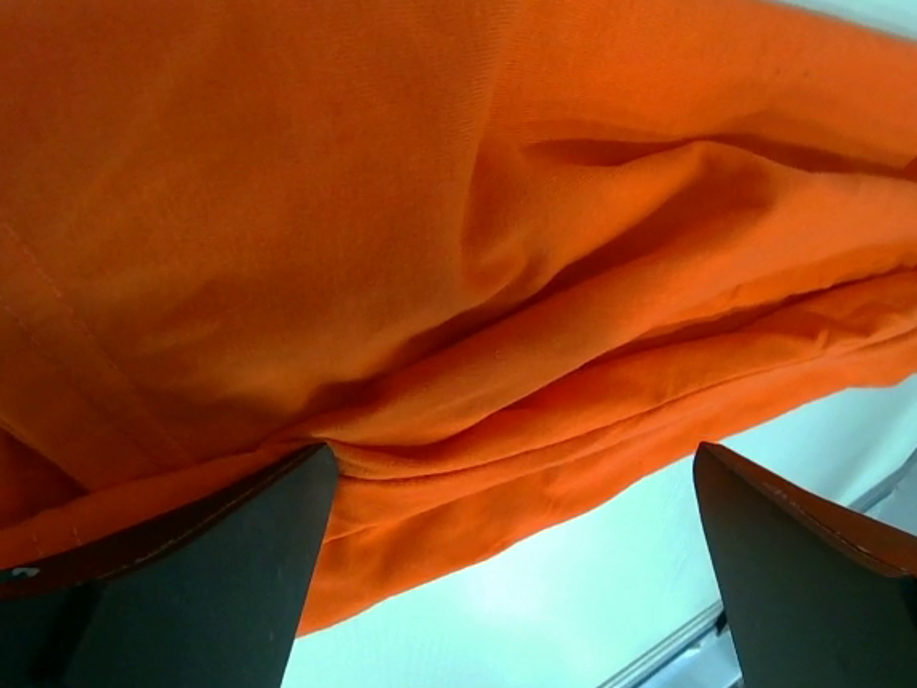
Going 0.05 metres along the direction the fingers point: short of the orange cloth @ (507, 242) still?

no

